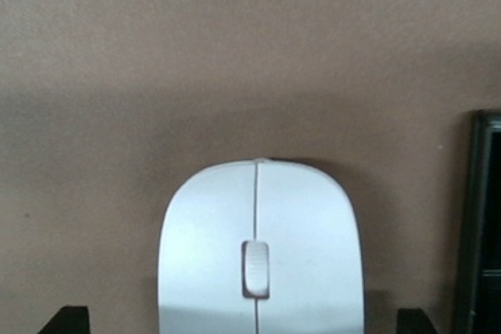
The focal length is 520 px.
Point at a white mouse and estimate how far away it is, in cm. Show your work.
Pixel: (261, 303)
Endpoints: (160, 312), (363, 307)
Span in pixels = √((363 - 160)² + (312 - 307)²) = 203 px
True span ≈ 5.4 cm
Distance from the camera = focal length × true span / span in pixels = 520 × 5.4 / 203 = 13.8 cm
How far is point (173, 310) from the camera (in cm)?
13.8
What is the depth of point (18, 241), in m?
0.165
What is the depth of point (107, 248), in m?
0.162
